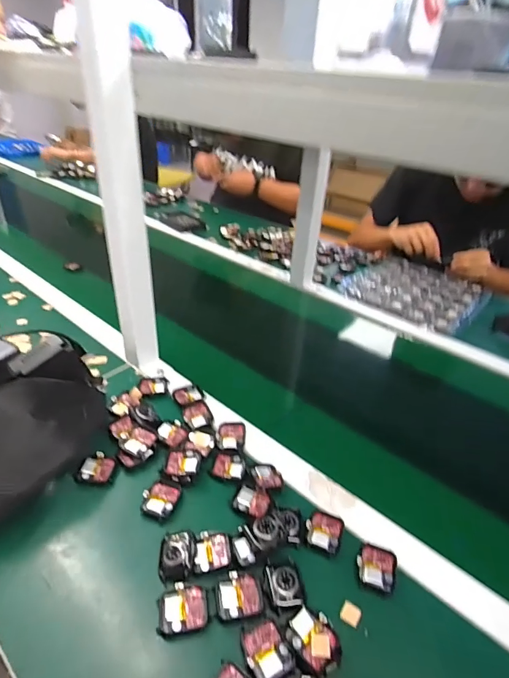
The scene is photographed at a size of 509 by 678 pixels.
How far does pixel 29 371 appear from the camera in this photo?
1.714 ft

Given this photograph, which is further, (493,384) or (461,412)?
(461,412)

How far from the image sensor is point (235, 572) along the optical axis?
390mm

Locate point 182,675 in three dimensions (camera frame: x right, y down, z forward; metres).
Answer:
(-0.069, 0.321, 0.385)

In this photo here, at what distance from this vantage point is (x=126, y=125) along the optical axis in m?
0.480

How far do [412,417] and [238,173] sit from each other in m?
0.999

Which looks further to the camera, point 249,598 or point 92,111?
point 92,111

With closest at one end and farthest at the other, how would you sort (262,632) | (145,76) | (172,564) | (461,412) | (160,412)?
(262,632), (172,564), (145,76), (160,412), (461,412)

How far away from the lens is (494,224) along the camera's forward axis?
3.902ft

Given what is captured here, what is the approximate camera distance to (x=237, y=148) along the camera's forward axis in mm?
1429

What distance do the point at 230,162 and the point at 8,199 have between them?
1.196 metres

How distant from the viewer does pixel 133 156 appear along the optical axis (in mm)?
500

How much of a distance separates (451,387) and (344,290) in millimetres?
323

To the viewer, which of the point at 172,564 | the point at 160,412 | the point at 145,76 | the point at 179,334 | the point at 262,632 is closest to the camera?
the point at 262,632

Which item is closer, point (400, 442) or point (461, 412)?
point (461, 412)

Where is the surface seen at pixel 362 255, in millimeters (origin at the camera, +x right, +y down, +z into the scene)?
(305, -235, 1141)

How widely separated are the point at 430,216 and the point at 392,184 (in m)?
0.174

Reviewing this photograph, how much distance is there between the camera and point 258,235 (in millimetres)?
1173

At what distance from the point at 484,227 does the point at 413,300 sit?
504mm

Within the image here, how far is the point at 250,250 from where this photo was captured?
1.129m

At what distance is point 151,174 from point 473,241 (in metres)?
1.695

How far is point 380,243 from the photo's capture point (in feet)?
3.886

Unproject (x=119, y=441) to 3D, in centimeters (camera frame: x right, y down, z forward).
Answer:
(-17.1, 12.9, 51.0)
